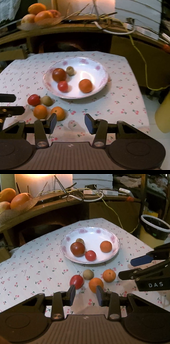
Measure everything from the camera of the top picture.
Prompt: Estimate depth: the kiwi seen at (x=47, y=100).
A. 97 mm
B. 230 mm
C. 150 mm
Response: B.

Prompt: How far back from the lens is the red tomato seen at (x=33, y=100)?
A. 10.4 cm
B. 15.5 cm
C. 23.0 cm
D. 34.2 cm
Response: C.

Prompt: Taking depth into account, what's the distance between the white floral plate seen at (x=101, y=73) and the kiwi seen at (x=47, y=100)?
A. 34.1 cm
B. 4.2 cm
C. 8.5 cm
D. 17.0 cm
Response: D.

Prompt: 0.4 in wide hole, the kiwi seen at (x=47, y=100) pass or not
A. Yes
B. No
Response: B.

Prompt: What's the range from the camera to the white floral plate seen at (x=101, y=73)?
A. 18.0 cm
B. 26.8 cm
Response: B.

